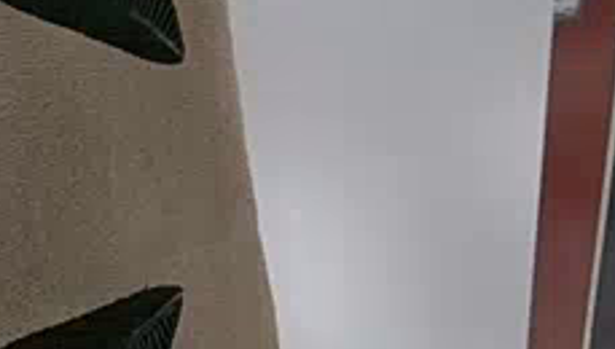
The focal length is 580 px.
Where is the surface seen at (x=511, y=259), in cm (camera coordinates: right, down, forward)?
(22.0, 9.1, 60.1)

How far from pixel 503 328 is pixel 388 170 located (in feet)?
1.01

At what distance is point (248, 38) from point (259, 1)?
22 mm

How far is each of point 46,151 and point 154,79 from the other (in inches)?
2.20

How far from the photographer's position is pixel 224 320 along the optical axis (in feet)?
1.15

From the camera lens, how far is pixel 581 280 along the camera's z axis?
3038mm

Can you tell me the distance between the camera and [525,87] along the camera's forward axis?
1.771 ft

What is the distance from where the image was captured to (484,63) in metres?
0.48

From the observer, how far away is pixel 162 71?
0.29 m

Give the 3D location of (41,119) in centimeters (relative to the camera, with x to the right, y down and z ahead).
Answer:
(-10.9, -2.3, 26.1)

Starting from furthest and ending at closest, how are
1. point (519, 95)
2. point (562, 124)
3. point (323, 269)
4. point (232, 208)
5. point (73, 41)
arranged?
point (562, 124) → point (519, 95) → point (323, 269) → point (232, 208) → point (73, 41)

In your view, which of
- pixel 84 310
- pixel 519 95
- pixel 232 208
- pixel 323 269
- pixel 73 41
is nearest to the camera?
pixel 73 41

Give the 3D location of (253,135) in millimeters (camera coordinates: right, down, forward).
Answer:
(-29, -22, 343)

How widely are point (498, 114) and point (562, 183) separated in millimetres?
2338

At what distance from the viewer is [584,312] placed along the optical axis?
3172mm

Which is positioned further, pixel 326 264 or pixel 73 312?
pixel 326 264

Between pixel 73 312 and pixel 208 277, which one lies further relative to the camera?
pixel 208 277

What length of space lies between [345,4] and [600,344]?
379.1 cm

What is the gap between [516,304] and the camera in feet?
2.09

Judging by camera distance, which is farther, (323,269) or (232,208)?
(323,269)

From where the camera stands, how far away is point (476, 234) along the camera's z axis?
0.54m

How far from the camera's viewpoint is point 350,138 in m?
0.40

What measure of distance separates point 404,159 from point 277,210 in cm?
12.2
